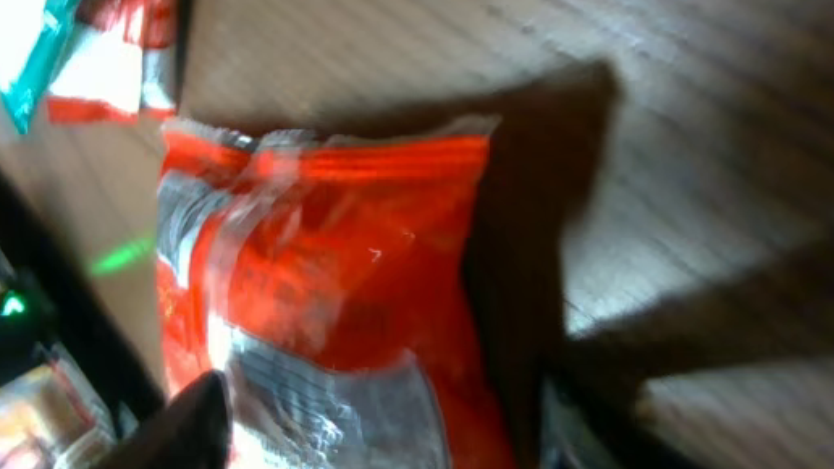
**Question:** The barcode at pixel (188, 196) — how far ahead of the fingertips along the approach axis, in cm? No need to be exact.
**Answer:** approximately 3 centimetres

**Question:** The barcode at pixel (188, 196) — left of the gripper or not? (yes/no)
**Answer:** yes

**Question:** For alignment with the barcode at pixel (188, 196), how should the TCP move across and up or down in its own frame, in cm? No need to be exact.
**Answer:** left: 4 centimetres / up: 3 centimetres

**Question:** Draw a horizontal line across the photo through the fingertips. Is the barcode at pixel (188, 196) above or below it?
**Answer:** above

